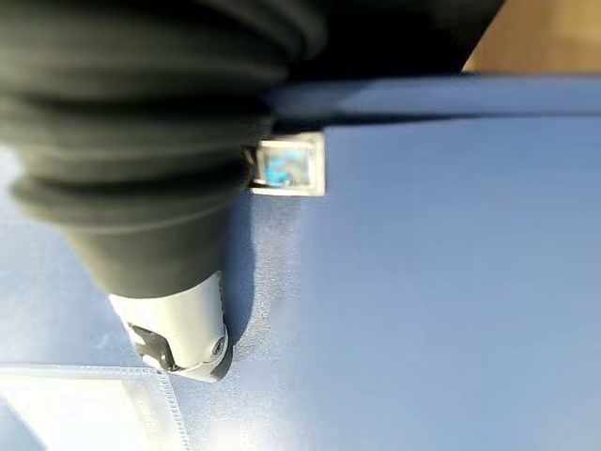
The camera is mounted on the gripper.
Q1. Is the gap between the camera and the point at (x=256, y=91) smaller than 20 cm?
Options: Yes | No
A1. Yes

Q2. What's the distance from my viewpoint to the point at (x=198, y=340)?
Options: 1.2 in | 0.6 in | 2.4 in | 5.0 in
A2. 5.0 in

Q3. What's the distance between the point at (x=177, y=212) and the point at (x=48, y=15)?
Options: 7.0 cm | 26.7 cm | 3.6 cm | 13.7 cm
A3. 7.0 cm

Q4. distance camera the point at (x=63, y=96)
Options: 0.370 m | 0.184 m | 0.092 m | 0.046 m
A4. 0.092 m

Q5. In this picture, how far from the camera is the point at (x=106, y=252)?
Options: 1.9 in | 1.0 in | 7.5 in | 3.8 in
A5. 3.8 in

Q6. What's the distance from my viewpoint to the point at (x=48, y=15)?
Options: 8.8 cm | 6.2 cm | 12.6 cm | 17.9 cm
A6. 8.8 cm

